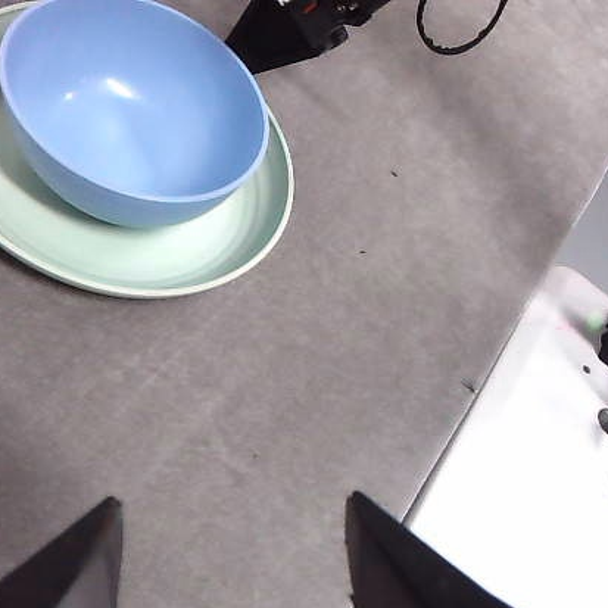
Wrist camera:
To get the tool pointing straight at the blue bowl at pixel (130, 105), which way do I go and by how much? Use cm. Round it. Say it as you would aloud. six centimetres to the left; seven centimetres up
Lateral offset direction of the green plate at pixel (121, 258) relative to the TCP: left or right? left
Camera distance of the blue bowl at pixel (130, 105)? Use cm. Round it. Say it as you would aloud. forty centimetres
